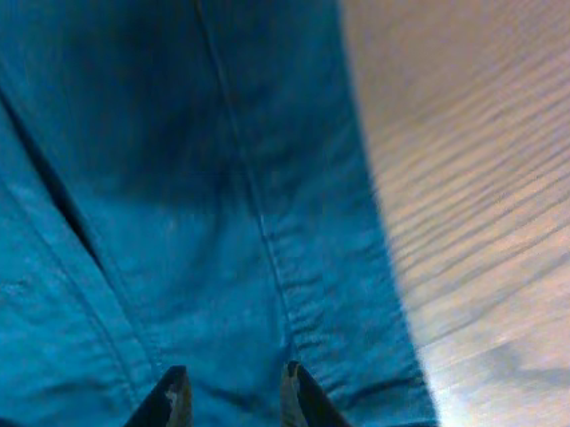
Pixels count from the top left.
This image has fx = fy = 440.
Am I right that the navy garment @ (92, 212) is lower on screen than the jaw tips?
No
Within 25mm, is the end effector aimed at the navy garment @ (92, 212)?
No
